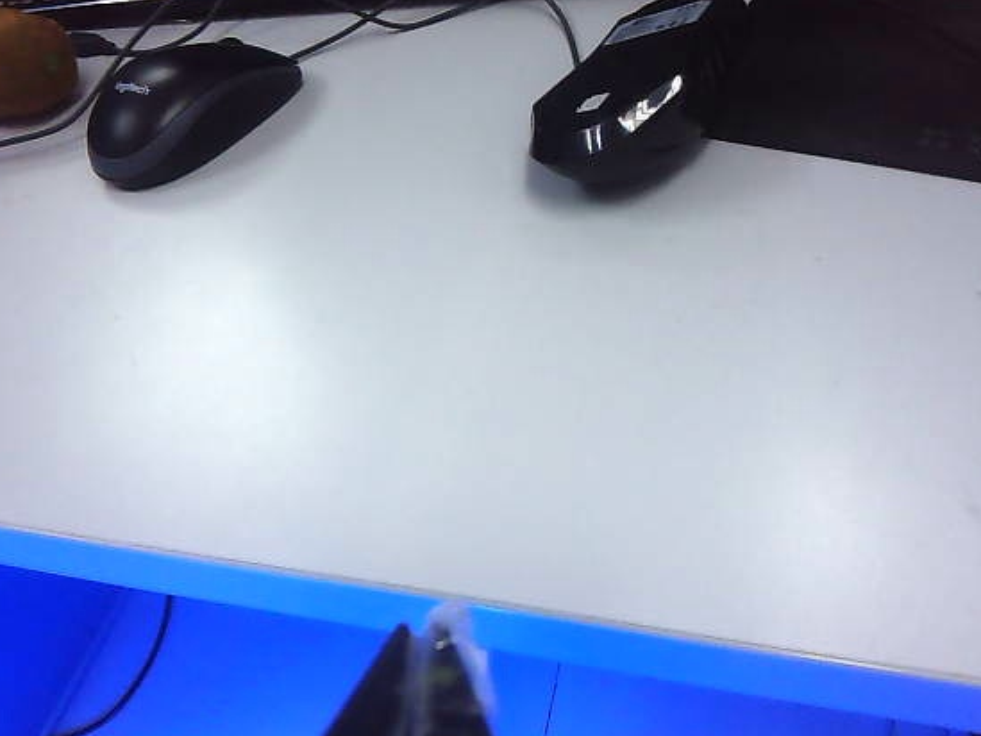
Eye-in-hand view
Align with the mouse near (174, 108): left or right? left
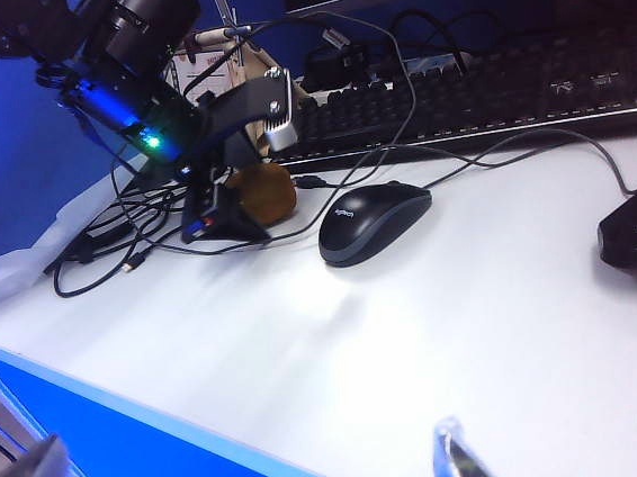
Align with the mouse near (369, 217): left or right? right
